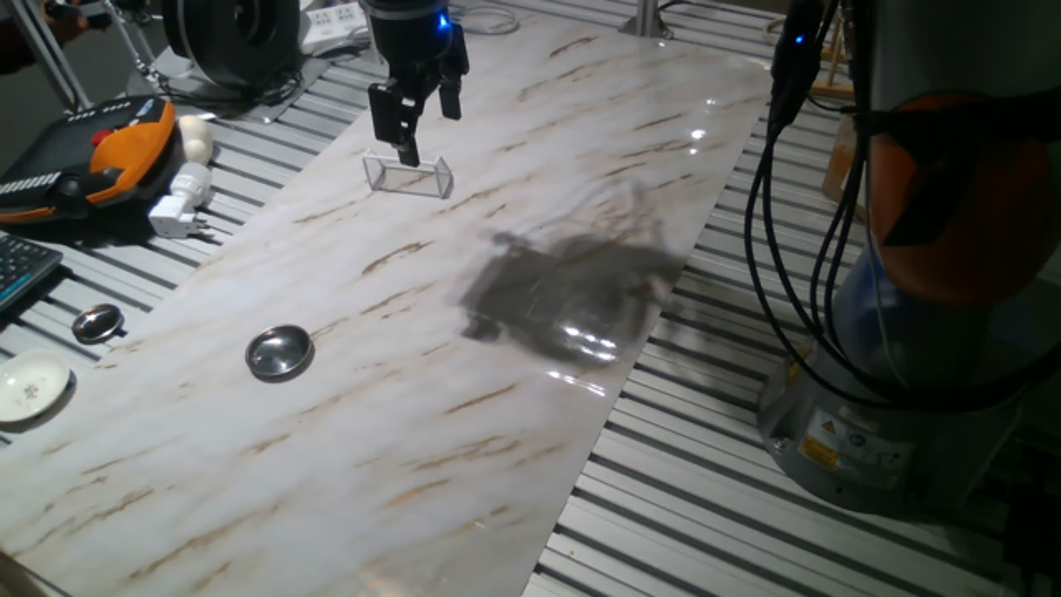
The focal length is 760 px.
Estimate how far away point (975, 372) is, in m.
0.658
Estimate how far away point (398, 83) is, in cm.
74.4
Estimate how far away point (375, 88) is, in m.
0.731
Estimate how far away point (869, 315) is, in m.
0.676
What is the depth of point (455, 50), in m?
0.815
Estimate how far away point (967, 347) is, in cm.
65.2
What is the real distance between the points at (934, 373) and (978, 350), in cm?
4.3
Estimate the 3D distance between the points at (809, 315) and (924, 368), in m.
0.114
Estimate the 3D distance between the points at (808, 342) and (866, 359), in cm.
6.6
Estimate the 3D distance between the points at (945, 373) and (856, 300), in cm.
9.4
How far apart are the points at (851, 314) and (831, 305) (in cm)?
2.3
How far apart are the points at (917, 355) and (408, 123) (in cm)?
52.2
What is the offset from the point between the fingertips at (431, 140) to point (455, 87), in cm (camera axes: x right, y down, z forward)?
2.7, -5.5, -1.3
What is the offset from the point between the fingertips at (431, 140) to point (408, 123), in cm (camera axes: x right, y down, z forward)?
-1.4, -0.2, -7.2
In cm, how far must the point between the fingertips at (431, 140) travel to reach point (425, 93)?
8.0
